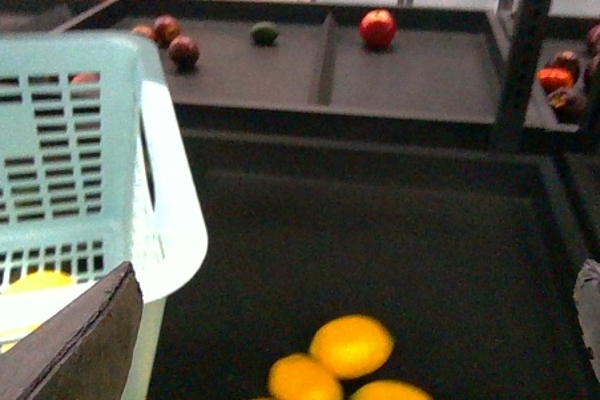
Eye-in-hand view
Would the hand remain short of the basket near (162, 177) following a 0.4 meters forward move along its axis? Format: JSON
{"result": false}
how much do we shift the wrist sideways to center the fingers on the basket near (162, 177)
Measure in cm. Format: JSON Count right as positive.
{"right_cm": -8.9}
